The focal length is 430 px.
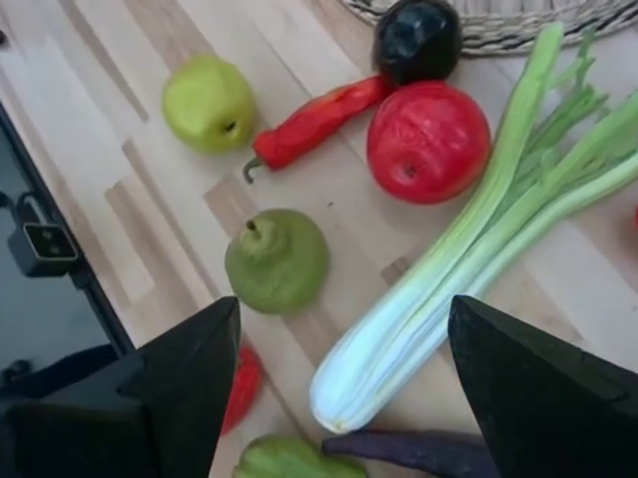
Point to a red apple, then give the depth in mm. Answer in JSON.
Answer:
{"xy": [427, 140], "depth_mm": 265}

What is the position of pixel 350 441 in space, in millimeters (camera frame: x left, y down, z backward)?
(-23, 151, -323)

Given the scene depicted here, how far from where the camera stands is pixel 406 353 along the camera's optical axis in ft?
0.989

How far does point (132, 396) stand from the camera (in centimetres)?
5.9

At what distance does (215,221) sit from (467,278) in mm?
220

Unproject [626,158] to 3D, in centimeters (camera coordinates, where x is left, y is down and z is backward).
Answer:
(-19.4, -5.1, -27.8)

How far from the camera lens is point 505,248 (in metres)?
0.295

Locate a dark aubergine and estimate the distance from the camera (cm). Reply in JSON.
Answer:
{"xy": [416, 37], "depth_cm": 29.1}

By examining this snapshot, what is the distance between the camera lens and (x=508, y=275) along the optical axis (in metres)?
0.316

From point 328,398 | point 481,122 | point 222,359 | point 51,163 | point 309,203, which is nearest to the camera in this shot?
point 222,359

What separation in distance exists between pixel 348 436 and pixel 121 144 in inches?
13.59

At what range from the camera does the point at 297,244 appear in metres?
0.302

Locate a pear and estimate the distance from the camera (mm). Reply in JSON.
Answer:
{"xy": [277, 259], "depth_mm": 291}

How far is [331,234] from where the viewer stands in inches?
14.11

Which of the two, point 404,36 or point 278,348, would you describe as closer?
point 404,36

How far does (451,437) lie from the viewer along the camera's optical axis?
0.314 m

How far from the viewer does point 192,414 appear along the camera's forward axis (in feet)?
0.245

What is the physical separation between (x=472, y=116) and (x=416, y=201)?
0.205 feet

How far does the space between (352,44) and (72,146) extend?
0.309m

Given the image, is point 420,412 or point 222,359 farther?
point 420,412

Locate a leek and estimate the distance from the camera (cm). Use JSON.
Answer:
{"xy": [481, 246], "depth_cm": 29.2}
